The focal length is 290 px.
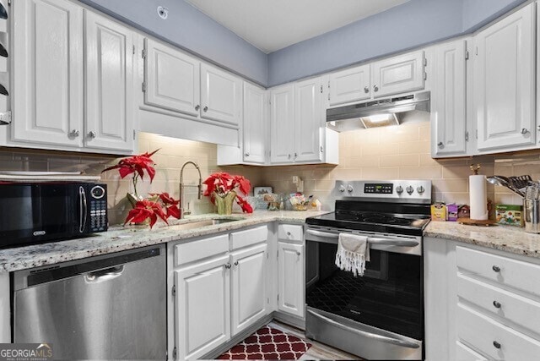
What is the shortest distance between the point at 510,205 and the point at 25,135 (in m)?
2.87

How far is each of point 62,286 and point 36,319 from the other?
0.14 m

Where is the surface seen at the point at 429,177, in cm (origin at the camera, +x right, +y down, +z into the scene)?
(132, -2, 235)

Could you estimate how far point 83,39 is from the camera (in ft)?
5.21

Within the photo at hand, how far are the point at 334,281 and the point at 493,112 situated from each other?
4.95 feet

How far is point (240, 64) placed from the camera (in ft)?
8.68

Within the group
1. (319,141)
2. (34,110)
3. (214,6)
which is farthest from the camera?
(319,141)

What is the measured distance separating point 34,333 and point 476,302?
2079 mm

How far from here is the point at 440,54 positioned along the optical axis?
205 cm

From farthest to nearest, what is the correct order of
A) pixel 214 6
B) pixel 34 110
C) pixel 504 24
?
pixel 214 6 > pixel 504 24 > pixel 34 110

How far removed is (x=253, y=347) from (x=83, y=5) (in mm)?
2436

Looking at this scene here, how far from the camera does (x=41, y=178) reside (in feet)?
4.54

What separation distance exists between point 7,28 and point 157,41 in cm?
82

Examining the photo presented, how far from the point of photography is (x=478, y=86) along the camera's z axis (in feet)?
6.18

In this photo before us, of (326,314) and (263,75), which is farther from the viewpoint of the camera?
(263,75)

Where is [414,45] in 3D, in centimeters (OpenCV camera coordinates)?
(109, -102, 216)

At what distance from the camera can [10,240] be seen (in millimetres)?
1256

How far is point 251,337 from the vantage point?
7.25 feet

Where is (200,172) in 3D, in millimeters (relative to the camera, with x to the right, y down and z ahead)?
(-634, -77, 2598)

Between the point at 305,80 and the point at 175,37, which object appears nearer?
the point at 175,37

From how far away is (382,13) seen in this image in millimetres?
2309

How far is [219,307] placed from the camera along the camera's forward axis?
1.91 metres

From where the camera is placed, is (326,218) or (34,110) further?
(326,218)
